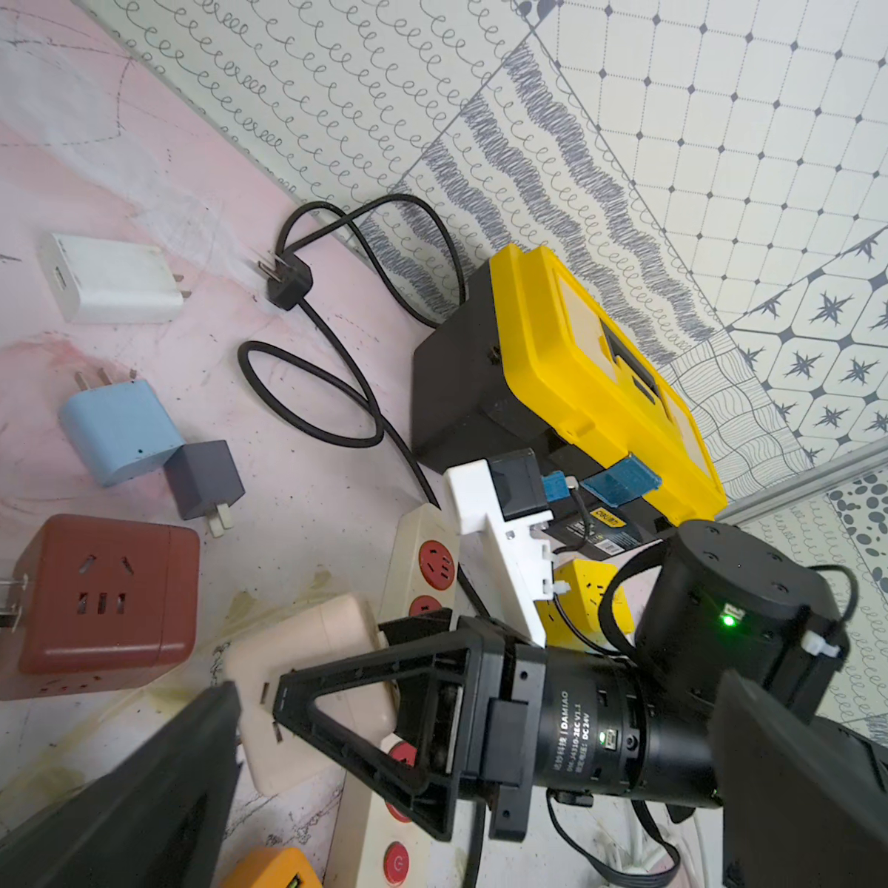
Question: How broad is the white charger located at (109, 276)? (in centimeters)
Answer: 4.9

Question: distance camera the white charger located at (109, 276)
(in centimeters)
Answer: 29.4

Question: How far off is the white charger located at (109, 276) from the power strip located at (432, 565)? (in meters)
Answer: 0.271

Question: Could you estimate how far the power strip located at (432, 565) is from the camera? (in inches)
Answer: 15.0

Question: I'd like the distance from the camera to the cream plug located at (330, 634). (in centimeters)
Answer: 21.9

